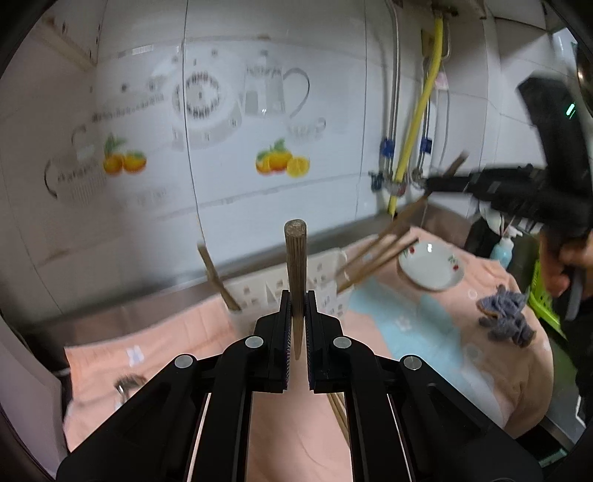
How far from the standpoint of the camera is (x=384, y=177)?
462mm

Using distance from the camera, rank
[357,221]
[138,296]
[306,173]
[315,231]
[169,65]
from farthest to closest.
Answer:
[357,221]
[315,231]
[306,173]
[138,296]
[169,65]

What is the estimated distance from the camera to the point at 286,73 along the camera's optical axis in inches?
11.05

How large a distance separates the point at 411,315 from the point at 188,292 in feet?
1.399

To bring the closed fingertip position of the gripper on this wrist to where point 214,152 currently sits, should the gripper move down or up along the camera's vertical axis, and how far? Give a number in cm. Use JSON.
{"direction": "up", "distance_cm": 15.8}

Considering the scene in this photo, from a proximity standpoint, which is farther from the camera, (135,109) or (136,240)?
(136,240)

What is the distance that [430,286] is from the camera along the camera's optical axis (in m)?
0.458

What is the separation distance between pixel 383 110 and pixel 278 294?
42.4cm

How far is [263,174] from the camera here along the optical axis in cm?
34.8

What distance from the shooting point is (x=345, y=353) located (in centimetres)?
6.9

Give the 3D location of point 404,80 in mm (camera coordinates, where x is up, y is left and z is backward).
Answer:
(370, -245, -393)

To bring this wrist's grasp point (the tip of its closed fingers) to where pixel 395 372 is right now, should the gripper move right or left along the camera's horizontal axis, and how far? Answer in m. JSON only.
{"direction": "right", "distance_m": 0.033}

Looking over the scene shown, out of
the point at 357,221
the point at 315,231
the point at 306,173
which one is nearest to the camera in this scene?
the point at 306,173

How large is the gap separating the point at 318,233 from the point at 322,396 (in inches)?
12.25

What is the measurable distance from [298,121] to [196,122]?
16.0 centimetres

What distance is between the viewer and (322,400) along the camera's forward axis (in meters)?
0.278

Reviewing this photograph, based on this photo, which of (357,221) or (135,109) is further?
(357,221)

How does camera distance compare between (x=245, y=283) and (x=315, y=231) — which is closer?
(x=245, y=283)

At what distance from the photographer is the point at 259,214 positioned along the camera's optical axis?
1.243 ft

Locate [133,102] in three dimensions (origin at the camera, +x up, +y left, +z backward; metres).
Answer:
(0.174, 0.209, -0.192)

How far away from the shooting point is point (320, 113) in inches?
13.56

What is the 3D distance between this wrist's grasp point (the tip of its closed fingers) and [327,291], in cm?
18.2

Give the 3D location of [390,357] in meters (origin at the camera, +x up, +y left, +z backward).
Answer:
(-0.206, -0.160, -0.337)

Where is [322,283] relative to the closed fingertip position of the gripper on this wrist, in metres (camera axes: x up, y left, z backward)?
(-0.041, -0.043, -0.257)

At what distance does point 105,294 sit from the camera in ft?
0.901

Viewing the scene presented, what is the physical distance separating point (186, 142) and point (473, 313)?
637 mm

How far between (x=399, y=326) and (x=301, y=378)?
21.6 cm
